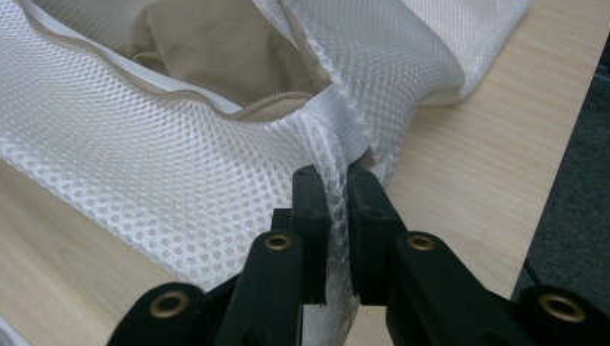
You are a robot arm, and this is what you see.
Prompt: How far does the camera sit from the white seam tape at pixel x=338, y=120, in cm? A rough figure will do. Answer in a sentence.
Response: The depth of the white seam tape at pixel x=338, y=120 is 12 cm.

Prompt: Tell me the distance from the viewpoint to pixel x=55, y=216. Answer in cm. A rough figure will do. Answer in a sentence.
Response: In camera coordinates, pixel x=55, y=216 has a depth of 30 cm.

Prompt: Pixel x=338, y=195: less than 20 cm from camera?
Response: yes

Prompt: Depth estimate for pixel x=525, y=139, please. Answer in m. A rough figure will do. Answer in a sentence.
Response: The z-distance from the camera to pixel x=525, y=139 is 0.29 m.

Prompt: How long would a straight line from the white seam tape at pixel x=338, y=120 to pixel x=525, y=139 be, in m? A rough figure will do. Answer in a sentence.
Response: A straight line from the white seam tape at pixel x=338, y=120 to pixel x=525, y=139 would be 0.26 m long.

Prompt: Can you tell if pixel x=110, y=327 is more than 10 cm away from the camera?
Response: yes

